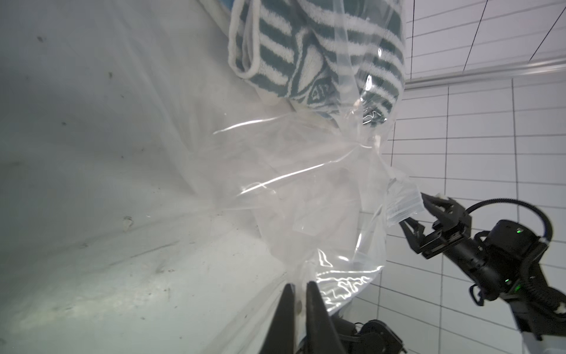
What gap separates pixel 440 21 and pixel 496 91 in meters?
0.31

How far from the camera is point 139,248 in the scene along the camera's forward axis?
12.4 centimetres

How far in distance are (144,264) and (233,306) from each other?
0.11 meters

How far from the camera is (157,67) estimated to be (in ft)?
0.41

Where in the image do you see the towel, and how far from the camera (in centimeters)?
(306,55), 15.3 centimeters

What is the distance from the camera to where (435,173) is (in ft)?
2.17

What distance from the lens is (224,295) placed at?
18.8cm

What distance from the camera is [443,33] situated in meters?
0.56

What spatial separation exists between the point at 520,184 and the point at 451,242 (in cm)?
42.0

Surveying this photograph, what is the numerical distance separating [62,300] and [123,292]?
26 mm

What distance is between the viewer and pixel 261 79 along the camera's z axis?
14.7cm

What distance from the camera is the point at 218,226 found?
17.6 cm

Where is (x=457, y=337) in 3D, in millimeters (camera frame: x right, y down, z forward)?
(450, 410, 542)

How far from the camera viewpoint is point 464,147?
2.112 ft

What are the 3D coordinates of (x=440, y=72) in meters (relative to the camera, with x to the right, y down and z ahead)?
(0.506, -0.339, 0.684)

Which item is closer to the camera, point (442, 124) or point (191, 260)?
point (191, 260)

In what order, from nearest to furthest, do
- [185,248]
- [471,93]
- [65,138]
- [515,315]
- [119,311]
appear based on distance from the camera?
[65,138] < [119,311] < [185,248] < [515,315] < [471,93]

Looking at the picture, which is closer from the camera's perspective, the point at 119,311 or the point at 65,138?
the point at 65,138
